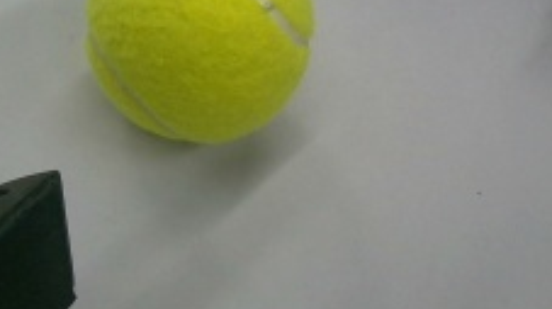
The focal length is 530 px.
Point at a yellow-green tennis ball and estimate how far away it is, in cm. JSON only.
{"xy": [200, 3], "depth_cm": 12.7}
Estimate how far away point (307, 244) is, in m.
0.18
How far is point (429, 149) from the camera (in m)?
0.21
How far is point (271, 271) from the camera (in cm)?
16.9
